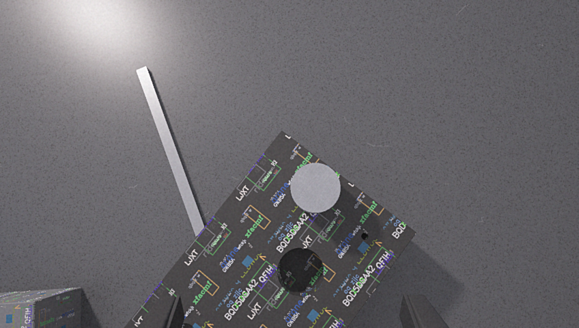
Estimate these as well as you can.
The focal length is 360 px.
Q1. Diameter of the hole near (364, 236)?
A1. Approximately 6mm.

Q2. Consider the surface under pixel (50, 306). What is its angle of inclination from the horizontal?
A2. Approximately 90°.

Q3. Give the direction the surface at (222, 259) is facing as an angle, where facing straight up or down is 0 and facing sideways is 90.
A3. Approximately 0°.

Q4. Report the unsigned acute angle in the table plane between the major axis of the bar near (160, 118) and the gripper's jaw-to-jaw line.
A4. Approximately 68°.

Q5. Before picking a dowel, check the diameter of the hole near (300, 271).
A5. Approximately 39mm.

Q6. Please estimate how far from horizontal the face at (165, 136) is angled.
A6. Approximately 0°.

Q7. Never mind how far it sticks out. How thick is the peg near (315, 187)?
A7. Approximately 38mm.

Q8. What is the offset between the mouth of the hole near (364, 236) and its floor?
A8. Approximately 10mm.

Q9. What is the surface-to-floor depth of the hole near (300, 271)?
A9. Approximately 25mm.

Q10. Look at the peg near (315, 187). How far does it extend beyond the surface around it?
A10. Approximately 33mm.

